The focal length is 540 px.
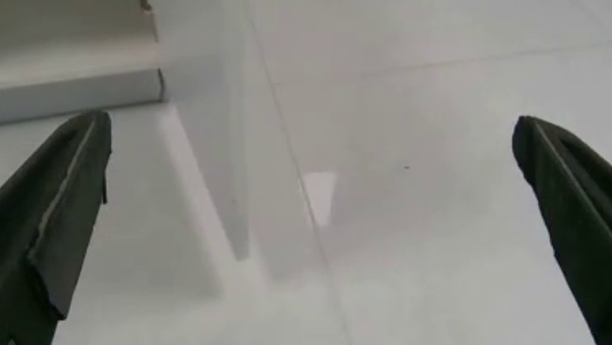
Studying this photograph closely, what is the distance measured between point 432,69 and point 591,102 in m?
0.299

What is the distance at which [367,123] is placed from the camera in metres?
0.948

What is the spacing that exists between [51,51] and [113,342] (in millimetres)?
470

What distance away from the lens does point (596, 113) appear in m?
1.003

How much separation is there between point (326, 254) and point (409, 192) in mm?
180

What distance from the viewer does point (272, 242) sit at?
79.2cm

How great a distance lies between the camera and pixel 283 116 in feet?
3.098

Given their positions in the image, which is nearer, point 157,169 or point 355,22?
point 157,169

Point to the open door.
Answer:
[192, 30]

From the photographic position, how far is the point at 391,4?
45.67 inches

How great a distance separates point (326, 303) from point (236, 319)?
0.124 metres

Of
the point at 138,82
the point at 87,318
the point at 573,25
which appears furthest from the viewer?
the point at 573,25

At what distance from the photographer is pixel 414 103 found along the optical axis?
98.5cm

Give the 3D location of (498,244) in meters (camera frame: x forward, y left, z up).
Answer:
(0.817, -0.286, -0.107)

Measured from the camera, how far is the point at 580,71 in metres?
1.065

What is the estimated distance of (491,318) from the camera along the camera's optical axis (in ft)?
2.437

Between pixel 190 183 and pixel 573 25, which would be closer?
pixel 190 183

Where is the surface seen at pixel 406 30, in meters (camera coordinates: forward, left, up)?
(1.109, -0.209, 0.299)
